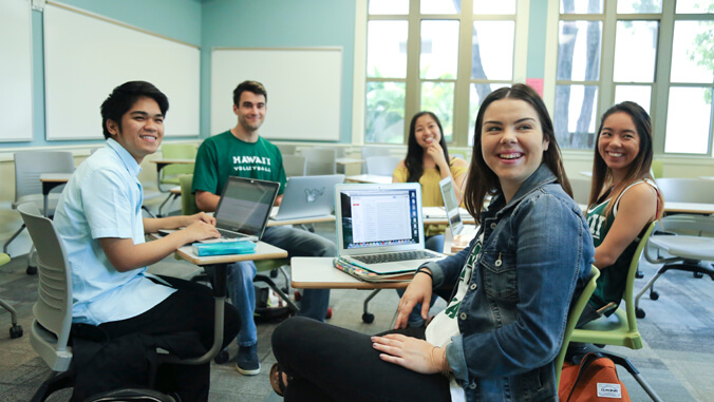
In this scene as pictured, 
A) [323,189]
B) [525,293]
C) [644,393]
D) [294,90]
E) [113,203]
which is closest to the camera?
[525,293]

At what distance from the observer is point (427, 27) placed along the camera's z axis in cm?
786

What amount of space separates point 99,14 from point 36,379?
14.9 ft

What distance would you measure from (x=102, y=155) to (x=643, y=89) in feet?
24.2

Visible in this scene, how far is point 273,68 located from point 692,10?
5571mm

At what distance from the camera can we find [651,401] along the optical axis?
248cm

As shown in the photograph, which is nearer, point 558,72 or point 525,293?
point 525,293

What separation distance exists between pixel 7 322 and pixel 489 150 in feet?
10.1

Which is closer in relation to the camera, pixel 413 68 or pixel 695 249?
pixel 695 249

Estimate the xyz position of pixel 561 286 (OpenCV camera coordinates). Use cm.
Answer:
(43, 18, 119)

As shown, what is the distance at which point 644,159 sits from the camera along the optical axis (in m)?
2.16

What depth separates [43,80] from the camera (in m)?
5.19

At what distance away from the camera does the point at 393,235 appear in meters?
2.28

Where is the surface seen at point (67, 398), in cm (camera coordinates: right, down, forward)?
(-121, 83, 235)

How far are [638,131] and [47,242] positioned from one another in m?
2.10

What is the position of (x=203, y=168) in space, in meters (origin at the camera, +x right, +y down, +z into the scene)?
(-0.86, -0.18, 3.15)

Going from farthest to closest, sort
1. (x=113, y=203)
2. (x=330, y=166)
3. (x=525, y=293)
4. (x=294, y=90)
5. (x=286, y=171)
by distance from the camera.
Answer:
1. (x=294, y=90)
2. (x=330, y=166)
3. (x=286, y=171)
4. (x=113, y=203)
5. (x=525, y=293)

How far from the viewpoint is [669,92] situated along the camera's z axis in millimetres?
7316

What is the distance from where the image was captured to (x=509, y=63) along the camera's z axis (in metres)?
7.71

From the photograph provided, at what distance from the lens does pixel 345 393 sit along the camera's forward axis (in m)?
1.33

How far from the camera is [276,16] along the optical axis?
7.98 meters

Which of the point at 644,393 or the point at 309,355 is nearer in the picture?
the point at 309,355

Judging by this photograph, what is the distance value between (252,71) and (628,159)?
21.8 feet
